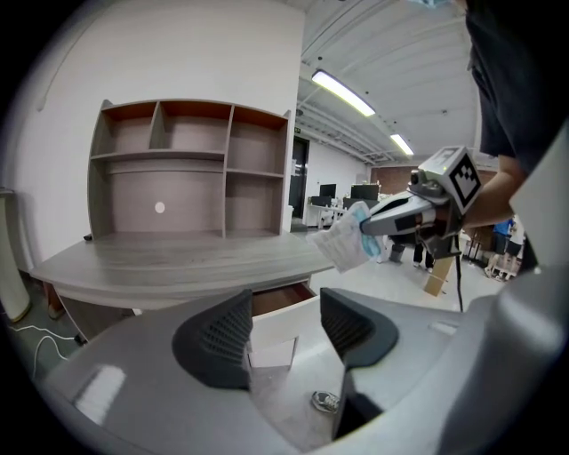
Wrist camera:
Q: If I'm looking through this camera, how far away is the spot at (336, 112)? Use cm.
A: About 231.1 cm
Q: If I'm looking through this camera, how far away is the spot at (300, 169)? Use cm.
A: About 363.1 cm
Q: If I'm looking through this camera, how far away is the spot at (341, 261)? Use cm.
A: About 20.1 cm
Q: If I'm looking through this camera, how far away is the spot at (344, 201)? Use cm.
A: About 267.1 cm
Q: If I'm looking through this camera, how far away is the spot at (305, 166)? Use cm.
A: About 366.7 cm
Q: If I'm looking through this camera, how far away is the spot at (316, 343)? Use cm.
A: About 74.0 cm
